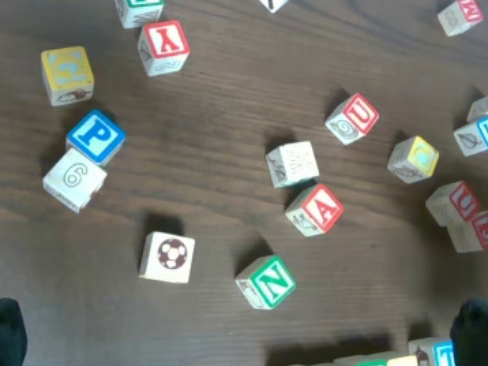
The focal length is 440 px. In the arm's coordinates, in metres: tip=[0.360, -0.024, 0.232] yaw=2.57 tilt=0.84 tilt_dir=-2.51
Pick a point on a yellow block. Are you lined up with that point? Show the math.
Yellow block: pixel (66, 67)
Going straight down, the gripper lands at: (105, 315)
Gap right in the picture: about -0.047 m
Gap up in the picture: about 0.165 m
Picture right, in the arm's axes = (cos(yaw), sin(yaw)) = (cos(2.57), sin(2.57)) = (-0.841, 0.541)
Picture up, in the arm's axes = (-sin(yaw), cos(yaw)) = (-0.541, -0.841)
Move = gap right * picture right + gap up * picture up = -0.047 * (-0.841, 0.541) + 0.165 * (-0.541, -0.841) = (-0.050, -0.164) m
New position = tip + move = (0.360, -0.024) + (-0.050, -0.164) = (0.310, -0.188) m
Length of the move = sqrt((-0.050)^2 + (-0.164)^2) = 0.171 m
Lined up (within 0.02 m)? 0.171 >= 0.02, so no
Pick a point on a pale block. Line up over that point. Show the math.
Pale block: pixel (412, 163)
Going straight down, the gripper lands at: (105, 315)
Gap right in the picture: about 0.256 m
Gap up in the picture: about 0.134 m
Picture right, in the arm's axes = (cos(yaw), sin(yaw)) = (cos(2.57), sin(2.57)) = (-0.841, 0.541)
Picture up, in the arm's axes = (-sin(yaw), cos(yaw)) = (-0.541, -0.841)
Move = gap right * picture right + gap up * picture up = 0.256 * (-0.841, 0.541) + 0.134 * (-0.541, -0.841) = (-0.288, 0.026) m
New position = tip + move = (0.360, -0.024) + (-0.288, 0.026) = (0.072, 0.002) m
Length of the move = sqrt((-0.288)^2 + 0.026^2) = 0.289 m
Already lined up (within 0.02 m)? 0.289 >= 0.02, so no
